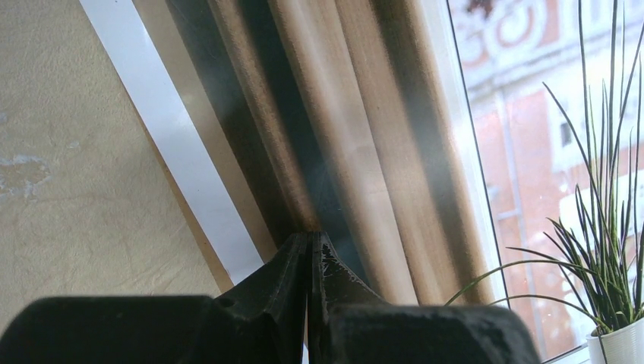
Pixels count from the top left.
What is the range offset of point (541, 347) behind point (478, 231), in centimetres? 2.9 cm
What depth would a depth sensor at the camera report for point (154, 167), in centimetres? 13.5 cm
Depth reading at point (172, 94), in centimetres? 12.8 cm
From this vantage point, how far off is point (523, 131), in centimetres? 15.7 cm
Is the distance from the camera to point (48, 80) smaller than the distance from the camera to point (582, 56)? yes
